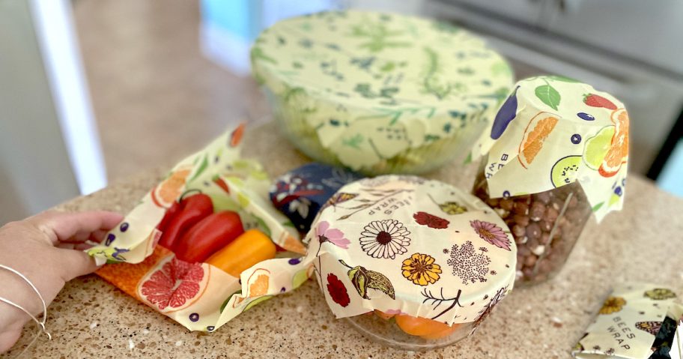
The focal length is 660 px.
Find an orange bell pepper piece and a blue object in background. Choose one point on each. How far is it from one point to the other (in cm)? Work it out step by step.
Orange bell pepper piece: pixel (243, 252), depth: about 51.9 cm
Blue object in background: pixel (308, 191), depth: about 56.4 cm
Gap across the image: about 6.8 cm
Depth gap = 56.4 - 51.9 = 4.5 cm
Straight-line distance = sqrt(gap across the image^2 + depth gap^2) = sqrt(6.8^2 + 4.5^2) = 8.2 cm
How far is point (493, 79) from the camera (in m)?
0.65
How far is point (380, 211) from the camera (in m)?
0.49
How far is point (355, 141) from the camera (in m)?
0.59
